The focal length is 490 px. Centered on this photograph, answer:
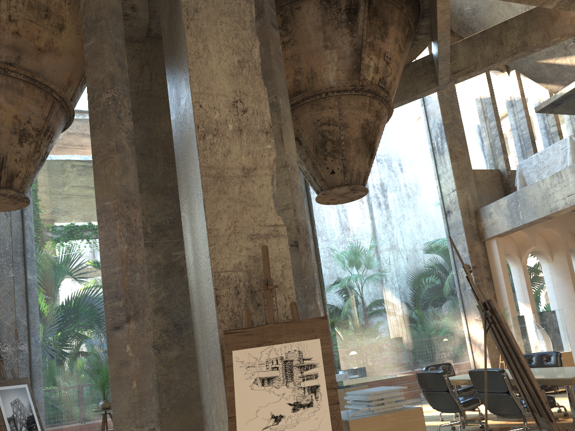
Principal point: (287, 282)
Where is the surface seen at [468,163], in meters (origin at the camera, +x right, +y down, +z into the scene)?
(4.19, -2.76, 11.42)

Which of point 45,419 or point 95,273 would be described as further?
point 95,273

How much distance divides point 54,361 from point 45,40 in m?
33.3

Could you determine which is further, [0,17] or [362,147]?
[362,147]

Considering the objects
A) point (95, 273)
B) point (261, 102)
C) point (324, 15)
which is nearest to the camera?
point (261, 102)

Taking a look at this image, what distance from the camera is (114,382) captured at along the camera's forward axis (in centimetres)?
469

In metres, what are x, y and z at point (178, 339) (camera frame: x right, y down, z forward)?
(-1.58, 0.84, 7.18)

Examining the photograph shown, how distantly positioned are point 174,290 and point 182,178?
2.92 meters

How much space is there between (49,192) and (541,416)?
4544 cm

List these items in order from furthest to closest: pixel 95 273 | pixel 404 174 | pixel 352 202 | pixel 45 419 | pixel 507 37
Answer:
pixel 404 174
pixel 352 202
pixel 95 273
pixel 45 419
pixel 507 37

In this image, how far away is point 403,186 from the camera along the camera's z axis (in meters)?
53.6

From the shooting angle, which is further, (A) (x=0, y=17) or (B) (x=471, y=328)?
(B) (x=471, y=328)

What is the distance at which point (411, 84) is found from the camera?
9.04 metres

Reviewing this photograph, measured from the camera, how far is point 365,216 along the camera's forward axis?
52.2 metres

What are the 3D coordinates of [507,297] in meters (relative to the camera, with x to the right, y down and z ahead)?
(4.75, 0.33, 10.63)

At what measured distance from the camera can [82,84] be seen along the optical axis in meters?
6.60

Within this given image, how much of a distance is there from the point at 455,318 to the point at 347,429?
4822cm

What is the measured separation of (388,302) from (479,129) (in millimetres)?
23423

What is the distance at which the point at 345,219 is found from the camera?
171 feet

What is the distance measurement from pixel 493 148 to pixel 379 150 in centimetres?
4215

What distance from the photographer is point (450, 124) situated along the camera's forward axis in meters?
11.5

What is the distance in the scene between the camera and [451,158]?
11.3 metres

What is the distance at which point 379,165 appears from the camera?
53.9m
